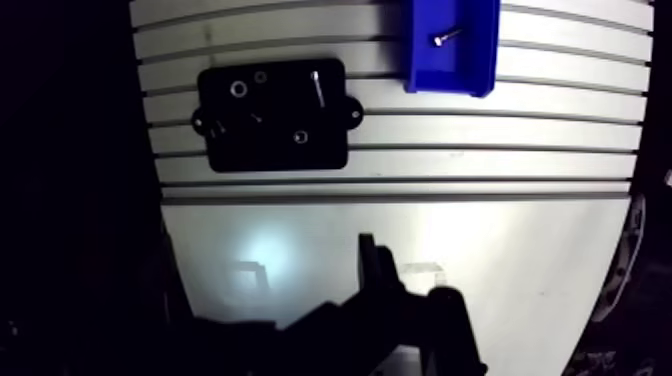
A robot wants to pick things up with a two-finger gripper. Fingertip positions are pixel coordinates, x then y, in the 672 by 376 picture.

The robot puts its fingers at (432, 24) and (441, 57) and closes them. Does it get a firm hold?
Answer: Yes

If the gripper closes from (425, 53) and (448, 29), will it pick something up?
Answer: No

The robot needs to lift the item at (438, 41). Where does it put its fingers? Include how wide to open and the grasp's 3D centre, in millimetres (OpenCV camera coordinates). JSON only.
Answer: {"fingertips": [[435, 28], [450, 47]], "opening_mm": 32, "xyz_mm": [143, -207, 450]}

